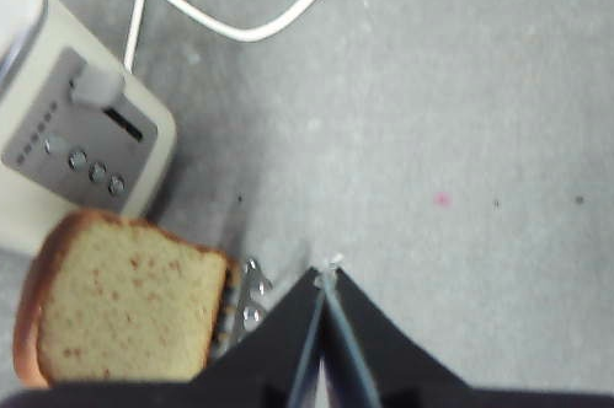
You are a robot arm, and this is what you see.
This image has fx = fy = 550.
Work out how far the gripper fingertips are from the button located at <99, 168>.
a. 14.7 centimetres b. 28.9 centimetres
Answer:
b. 28.9 centimetres
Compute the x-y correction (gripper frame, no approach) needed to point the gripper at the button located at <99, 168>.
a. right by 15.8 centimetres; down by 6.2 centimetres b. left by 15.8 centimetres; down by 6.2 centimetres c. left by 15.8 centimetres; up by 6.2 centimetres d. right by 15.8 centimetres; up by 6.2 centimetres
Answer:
b. left by 15.8 centimetres; down by 6.2 centimetres
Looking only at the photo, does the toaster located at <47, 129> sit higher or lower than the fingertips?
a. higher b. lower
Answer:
a. higher
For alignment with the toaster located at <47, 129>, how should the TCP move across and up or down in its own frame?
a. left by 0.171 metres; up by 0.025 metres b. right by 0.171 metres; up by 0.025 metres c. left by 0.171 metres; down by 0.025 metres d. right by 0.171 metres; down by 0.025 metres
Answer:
c. left by 0.171 metres; down by 0.025 metres
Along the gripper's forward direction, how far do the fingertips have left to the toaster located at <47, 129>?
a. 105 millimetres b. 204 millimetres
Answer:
b. 204 millimetres
